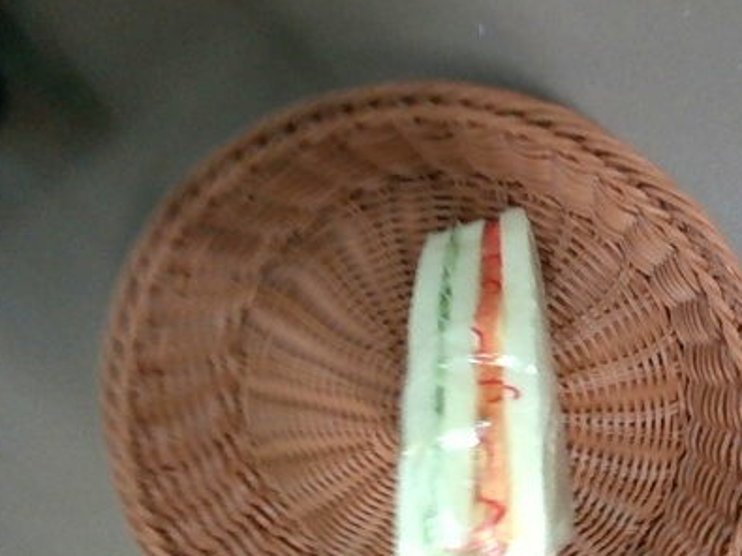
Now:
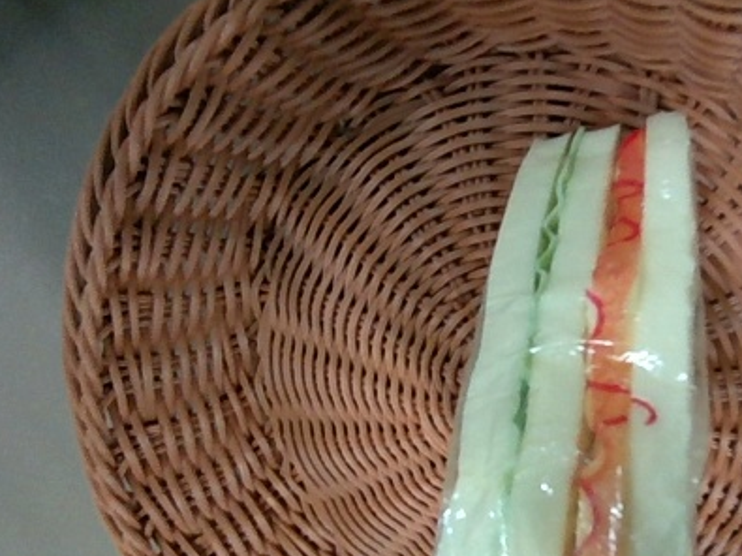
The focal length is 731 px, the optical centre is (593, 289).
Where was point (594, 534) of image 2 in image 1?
[489, 464]
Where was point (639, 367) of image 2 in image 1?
[506, 367]
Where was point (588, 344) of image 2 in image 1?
[475, 358]
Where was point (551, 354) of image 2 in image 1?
[453, 367]
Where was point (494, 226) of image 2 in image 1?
[409, 294]
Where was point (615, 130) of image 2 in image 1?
[481, 223]
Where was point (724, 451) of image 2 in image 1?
[583, 426]
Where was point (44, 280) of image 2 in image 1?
[55, 379]
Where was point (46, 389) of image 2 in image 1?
[60, 466]
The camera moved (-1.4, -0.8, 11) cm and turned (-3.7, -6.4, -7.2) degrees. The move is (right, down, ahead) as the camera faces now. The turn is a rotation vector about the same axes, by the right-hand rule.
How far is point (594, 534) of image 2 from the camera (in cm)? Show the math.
Match in image 1: (489, 464)
Lens distortion: small
Without the rotation = (489, 464) rotated by (3.7, 6.4, 7.2) degrees = (554, 404)
Disparity in y = 404 − 534 = -130 px
Pixels from centre = 404 − 289 = 115 px
Depth = (focal length × move down − pixels from centre × move ahead) / disparity = (731 × (-0.8) − 115 × 11) / (-130) = (-584.8 − 1265) / (-130) = -1849.8 / (-130) = 14.2 cm
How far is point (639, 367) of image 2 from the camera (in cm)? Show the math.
Match in image 1: (506, 367)
Lens distortion: small
Without the rotation = (506, 367) rotated by (3.7, 6.4, 7.2) degrees = (582, 313)
Disparity in x = 582 − 639 = -57 px
Pixels from centre = 582 − 593 = -11 px
Depth = (focal length × move right − pixels from centre × move ahead) / disparity = (731 × (-1.4) − (-11) × 11) / (-57) = (-1023.4 − (-121)) / (-57) = -902.4 / (-57) = 15.8 cm
